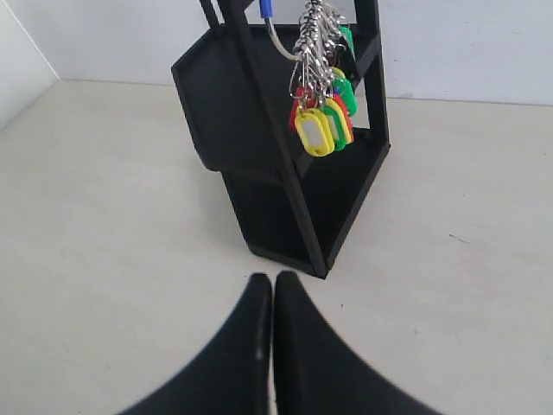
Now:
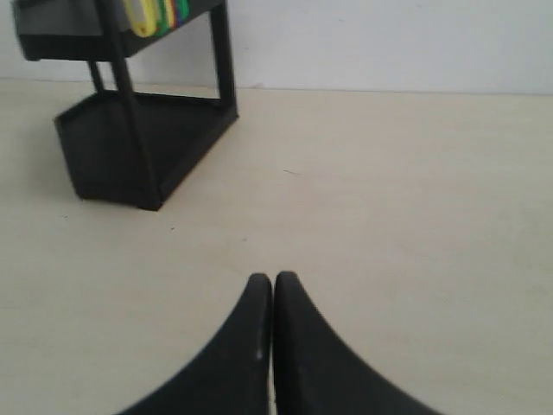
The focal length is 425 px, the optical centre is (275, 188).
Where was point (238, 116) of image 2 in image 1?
[389, 146]
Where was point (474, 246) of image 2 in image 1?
out of view
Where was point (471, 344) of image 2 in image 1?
out of view
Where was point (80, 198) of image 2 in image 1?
[252, 256]
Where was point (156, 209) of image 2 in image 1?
[323, 277]
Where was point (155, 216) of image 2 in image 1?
[323, 285]
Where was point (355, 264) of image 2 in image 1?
[540, 384]
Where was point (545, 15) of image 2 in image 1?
out of view
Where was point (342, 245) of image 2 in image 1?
[524, 354]
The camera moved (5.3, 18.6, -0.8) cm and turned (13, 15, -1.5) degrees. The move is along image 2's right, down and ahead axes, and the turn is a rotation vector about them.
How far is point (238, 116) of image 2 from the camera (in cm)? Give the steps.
Match in image 1: (389, 146)
Lens distortion: small
With the camera's turn undone = (389, 146) rotated by (-13, -15, 1.5) degrees = (275, 245)
Disparity in y = 245 − 116 = 129 px
Pixels from centre = 245 − 188 = 57 px
Depth = (focal length × move down − pixels from centre × move ahead) / disparity = (425 × 18.6 − 57 × (-0.8)) / 129 = (7905 − (-45.6)) / 129 = 7950.6 / 129 = 61.6 cm
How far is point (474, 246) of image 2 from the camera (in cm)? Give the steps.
Match in image 1: out of view, so can't triangulate
Depth by eye ≈ 37.3 cm
